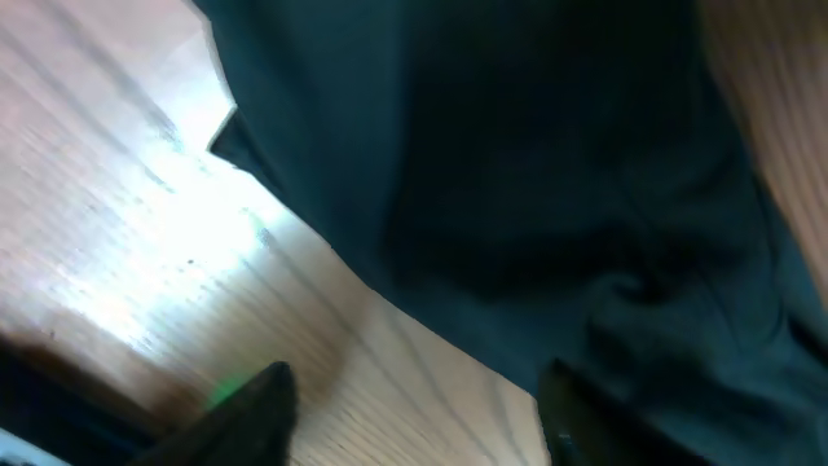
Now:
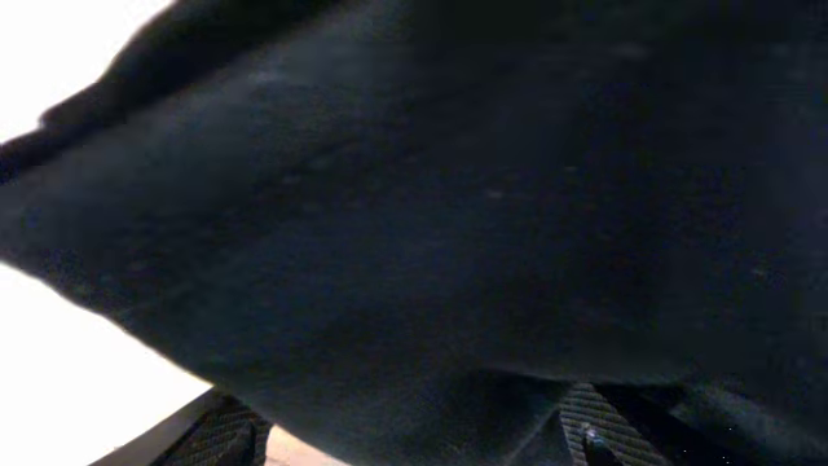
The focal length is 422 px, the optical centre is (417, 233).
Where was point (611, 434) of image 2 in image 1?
on the gripper
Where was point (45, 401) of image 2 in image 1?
[149, 188]
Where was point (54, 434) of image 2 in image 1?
[143, 243]
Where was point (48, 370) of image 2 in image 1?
[161, 142]
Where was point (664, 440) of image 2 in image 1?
on the gripper
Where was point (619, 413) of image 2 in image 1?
on the gripper
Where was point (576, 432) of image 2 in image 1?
on the gripper
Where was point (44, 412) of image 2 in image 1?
[144, 205]
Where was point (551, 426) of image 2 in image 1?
on the gripper
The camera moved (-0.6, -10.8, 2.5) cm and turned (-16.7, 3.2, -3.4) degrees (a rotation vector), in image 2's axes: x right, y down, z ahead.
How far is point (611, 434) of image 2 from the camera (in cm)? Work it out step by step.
Match in image 1: it moves with the camera, so can't triangulate
Depth: about 6.1 cm
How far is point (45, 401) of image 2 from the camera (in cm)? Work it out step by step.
Match in image 1: (149, 188)
Lens distortion: small
Without the rotation = (149, 188) rotated by (16.7, -3.2, 3.4) degrees = (97, 32)
Shift in y = 32 - 401 = -369 px
Pixels from centre = 32 - 233 = -201 px
Depth = (focal length * move down - pixels from centre * move ahead) / shift = (422 * (-10.8) - (-201) * 2.5) / (-369) = (-4557.6 - (-502.5)) / (-369) = -4055.1 / (-369) = 11.0 cm
